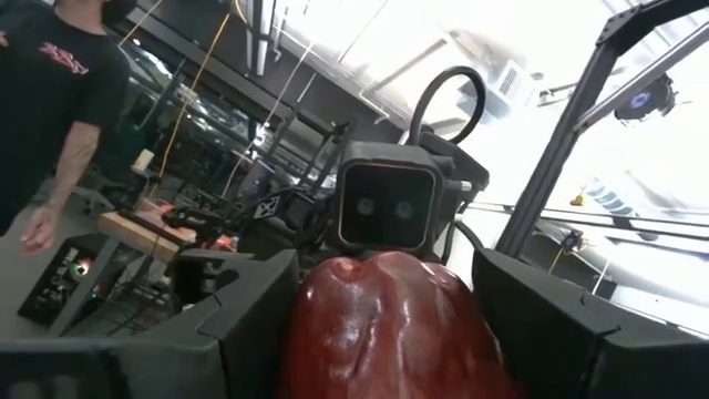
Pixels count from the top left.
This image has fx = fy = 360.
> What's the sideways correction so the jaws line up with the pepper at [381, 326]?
0.005 metres to the left
